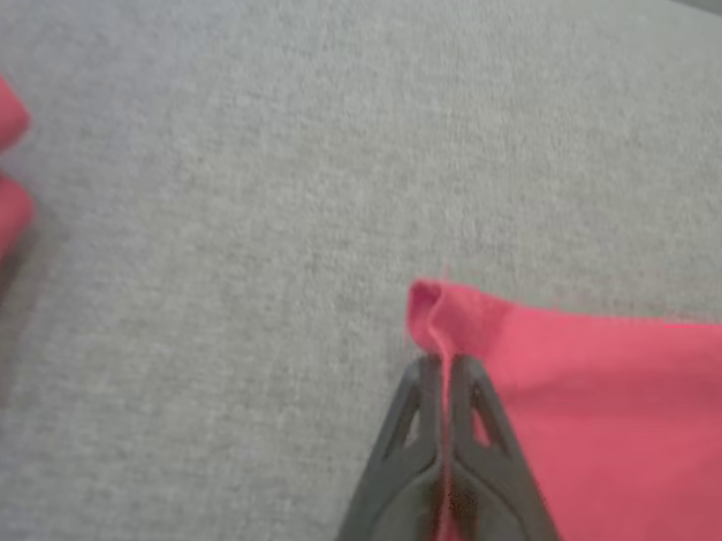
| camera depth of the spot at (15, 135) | 11.4 centimetres |
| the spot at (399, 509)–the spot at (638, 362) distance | 7.1 centimetres |
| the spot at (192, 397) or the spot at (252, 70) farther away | The spot at (252, 70) |
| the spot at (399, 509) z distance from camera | 6.7 centimetres |
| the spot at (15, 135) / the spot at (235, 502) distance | 7.8 centimetres |
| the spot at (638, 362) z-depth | 11.2 centimetres |
